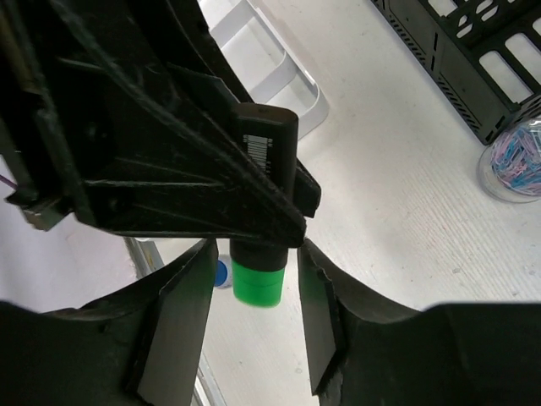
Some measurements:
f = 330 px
(1) Does the gap between the lens and the surface at (277,161) exceed 10 inches?
Solution: No
(2) Give me the depth of the surface at (13,43). Answer in inches. Round it. Write numbers in words.
Solution: Four inches
(3) depth from camera for the surface at (66,318)
Answer in inches. Round it. Write numbers in words.
Solution: Two inches
(4) Along the viewing direction, how far away is the surface at (117,51)? Answer in inches. Round it. Write numbers in words.
Solution: Three inches
(5) Pick the nearer of the surface at (77,244) and the surface at (144,65).
Solution: The surface at (144,65)
(6) Give me the depth of the surface at (192,344). Answer in inches. Round it. Write numbers in words.
Solution: Four inches
(7) how far is it the surface at (117,51) to the surface at (192,344)
Answer in inches. Round it. Write numbers in words.
Solution: Three inches
